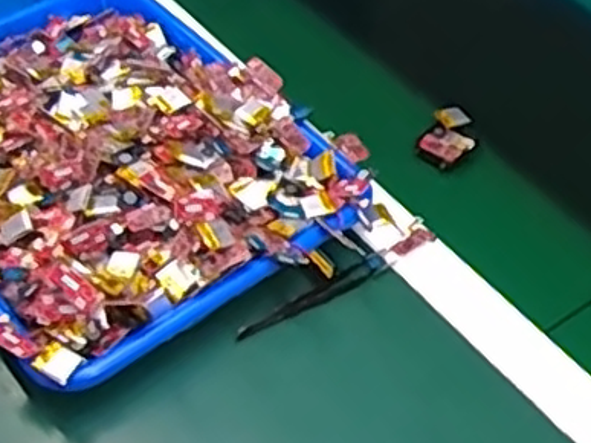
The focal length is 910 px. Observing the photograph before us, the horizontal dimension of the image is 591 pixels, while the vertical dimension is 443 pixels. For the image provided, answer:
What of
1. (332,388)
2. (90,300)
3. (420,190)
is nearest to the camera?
(90,300)

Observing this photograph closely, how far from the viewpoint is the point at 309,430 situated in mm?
571

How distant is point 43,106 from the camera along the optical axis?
1.975 ft

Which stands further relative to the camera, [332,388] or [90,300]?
[332,388]

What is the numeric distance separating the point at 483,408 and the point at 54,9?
447mm

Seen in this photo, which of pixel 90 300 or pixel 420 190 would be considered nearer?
pixel 90 300

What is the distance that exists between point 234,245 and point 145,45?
0.219 meters

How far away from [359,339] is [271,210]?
0.100 metres

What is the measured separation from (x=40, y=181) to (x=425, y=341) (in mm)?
260

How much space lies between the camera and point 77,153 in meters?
0.554

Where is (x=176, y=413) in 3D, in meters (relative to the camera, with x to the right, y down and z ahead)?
(-0.072, 0.116, 0.549)

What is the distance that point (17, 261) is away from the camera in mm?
533

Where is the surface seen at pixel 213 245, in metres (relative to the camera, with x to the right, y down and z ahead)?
(-0.048, 0.014, 0.536)

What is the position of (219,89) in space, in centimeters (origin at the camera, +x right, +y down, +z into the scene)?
(-5.4, -9.3, 64.5)

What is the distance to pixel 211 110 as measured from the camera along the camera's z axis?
614 mm

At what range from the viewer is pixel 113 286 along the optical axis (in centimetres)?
51.2

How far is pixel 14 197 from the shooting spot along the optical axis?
1.866 feet

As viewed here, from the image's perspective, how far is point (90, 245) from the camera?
1.756ft

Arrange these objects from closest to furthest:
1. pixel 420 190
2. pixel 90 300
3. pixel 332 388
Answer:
pixel 90 300, pixel 332 388, pixel 420 190

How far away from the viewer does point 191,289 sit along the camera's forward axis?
1.755 feet

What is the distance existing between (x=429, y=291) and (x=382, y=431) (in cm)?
9.4

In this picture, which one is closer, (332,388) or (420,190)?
(332,388)

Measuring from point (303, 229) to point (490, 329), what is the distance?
13.2cm
